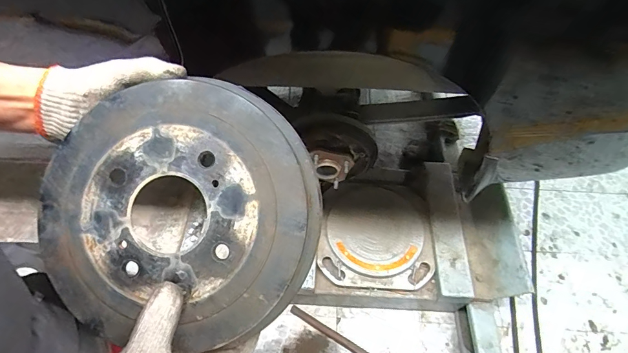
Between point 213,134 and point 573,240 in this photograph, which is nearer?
point 213,134

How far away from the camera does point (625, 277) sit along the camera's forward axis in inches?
51.89

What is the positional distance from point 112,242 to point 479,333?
1.18 m

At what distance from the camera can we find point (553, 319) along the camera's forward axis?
1254 mm

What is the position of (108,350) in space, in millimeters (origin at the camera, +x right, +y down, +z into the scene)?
(-272, 230, 476)

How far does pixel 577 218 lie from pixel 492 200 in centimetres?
41.0

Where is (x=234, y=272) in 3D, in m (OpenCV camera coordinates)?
(-0.068, 0.082, 0.307)

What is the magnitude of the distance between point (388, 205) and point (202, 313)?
43.72 inches

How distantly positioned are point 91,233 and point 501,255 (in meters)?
1.22

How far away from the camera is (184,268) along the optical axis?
1.013 ft

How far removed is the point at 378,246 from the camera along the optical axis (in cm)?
123.6

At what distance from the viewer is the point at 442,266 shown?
1164 millimetres

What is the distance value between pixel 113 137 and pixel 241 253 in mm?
155

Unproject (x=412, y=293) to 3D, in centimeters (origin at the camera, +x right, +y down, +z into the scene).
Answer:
(32.1, 38.2, 117.2)

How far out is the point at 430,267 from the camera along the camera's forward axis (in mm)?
1205

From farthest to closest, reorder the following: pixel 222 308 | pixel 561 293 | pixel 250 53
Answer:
pixel 561 293, pixel 250 53, pixel 222 308

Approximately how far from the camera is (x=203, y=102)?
31.9cm

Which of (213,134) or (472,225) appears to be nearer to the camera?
(213,134)

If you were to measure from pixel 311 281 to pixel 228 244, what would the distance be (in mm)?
892

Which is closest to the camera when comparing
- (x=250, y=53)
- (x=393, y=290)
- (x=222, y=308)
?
(x=222, y=308)

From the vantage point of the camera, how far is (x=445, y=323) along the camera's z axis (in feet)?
4.16

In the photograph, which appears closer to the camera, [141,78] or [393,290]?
[141,78]

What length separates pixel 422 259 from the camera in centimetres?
122.1
